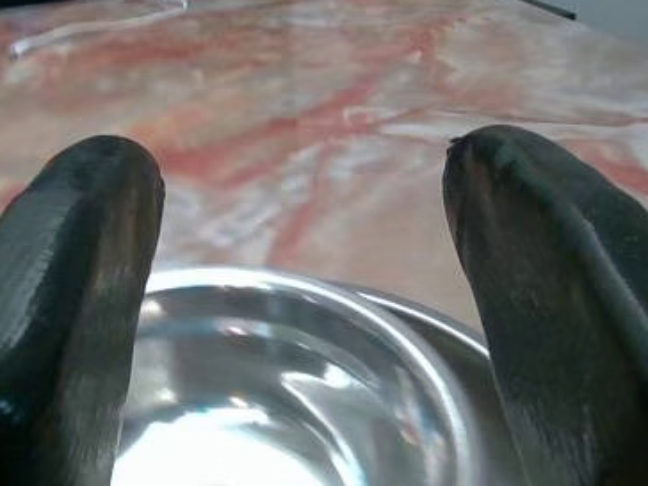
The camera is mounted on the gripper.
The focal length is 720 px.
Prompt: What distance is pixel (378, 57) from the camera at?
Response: 23.2 inches.

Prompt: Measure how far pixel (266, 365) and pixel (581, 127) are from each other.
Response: 12.3 inches.

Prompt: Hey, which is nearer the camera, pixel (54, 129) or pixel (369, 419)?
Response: Pixel (369, 419).

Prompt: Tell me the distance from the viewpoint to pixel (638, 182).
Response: 15.6 inches.

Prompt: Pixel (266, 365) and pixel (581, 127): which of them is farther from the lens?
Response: Pixel (581, 127).

